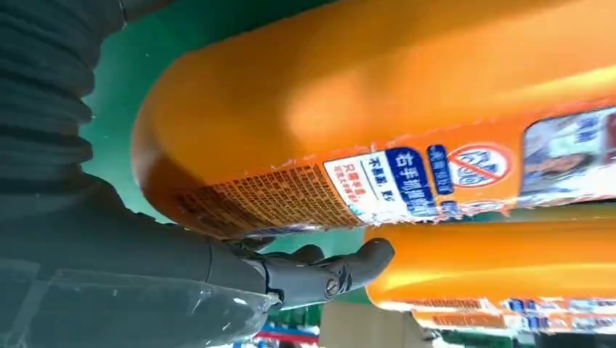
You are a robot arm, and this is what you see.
So how far away from us is point (399, 328) in this picture? Round it. Answer: ~69 cm
Point (399, 328) from point (359, 334), distance? Round it. Answer: ~10 cm
I want to know how far point (363, 313) is from point (596, 264). Round it. Answer: ~63 cm
Depth to point (363, 313), please. Round it. Answer: ~74 cm
Quick one: depth of point (359, 334)? Round it. Answer: ~72 cm
Tell me how far into the scene point (596, 264) sits, measured from the camera. Round it. Answer: ~18 cm
